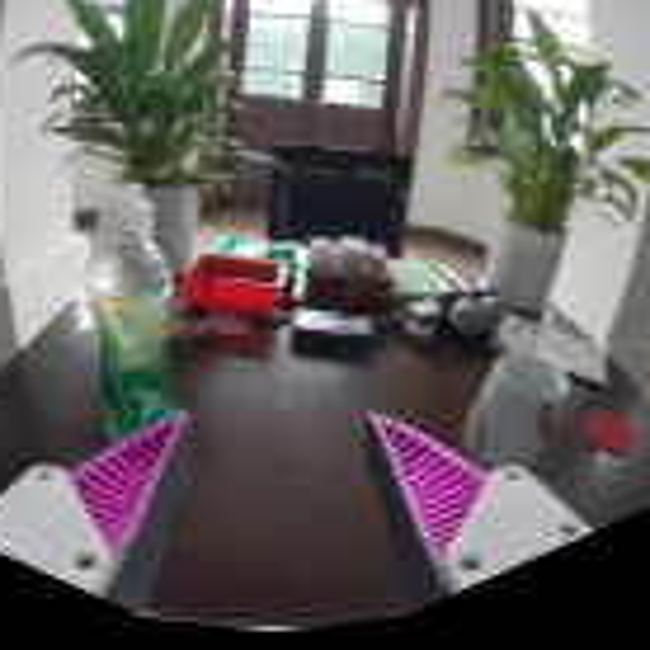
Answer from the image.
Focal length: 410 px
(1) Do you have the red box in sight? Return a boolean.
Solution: True
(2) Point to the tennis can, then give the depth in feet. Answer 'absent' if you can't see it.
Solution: absent
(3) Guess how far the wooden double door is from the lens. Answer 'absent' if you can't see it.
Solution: Approximately 10.0 feet
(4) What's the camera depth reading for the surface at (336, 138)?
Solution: Approximately 11.6 feet
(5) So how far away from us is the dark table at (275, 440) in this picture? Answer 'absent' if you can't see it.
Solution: Approximately 1.3 feet
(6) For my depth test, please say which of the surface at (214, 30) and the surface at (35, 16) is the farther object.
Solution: The surface at (214, 30)
